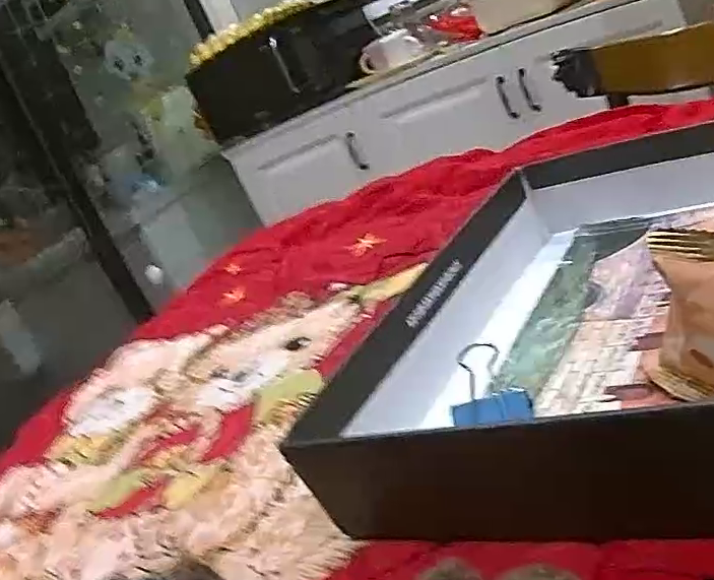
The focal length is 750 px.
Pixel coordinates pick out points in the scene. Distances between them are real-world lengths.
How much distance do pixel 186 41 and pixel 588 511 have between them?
250.8 cm

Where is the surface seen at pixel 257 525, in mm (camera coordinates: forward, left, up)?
(275, 39, -87)

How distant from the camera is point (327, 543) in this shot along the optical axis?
24.1 centimetres

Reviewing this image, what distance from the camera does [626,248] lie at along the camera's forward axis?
31.5 cm

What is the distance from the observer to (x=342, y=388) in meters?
0.26

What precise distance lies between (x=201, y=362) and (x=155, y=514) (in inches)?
7.07

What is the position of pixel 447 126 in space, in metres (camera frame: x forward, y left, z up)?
(1.918, -0.221, 0.424)

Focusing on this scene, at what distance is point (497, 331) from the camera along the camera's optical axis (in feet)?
0.99

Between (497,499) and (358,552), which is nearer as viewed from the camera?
(497,499)

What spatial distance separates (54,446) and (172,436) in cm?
14.5

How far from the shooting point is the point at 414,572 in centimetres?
20.6

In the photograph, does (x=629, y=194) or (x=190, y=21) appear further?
(x=190, y=21)

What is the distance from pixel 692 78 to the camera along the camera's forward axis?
3.318 feet

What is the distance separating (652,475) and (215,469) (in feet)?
0.73

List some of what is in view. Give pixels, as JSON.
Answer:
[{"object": "blue binder clip", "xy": [494, 401]}]

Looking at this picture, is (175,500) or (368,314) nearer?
(175,500)

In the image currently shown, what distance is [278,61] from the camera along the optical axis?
2.04 metres

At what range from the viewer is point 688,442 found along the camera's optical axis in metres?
0.15
